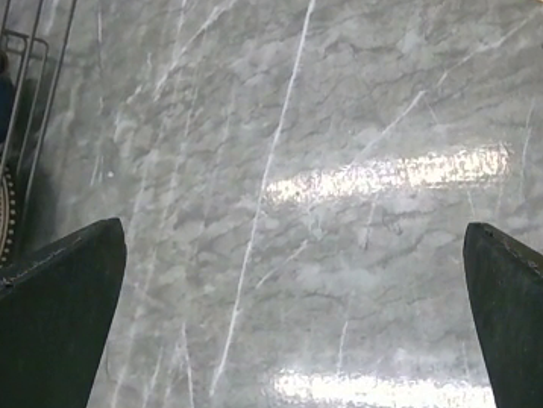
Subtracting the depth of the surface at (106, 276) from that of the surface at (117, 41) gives 307 millimeters.
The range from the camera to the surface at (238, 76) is 377 millimeters.
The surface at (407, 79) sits 307 millimeters from the camera.
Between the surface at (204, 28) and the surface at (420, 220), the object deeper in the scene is the surface at (204, 28).
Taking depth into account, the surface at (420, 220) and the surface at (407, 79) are 74 millimeters apart.
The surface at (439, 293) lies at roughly 295 millimeters from the camera.
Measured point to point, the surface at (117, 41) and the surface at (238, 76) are 126 millimeters apart.
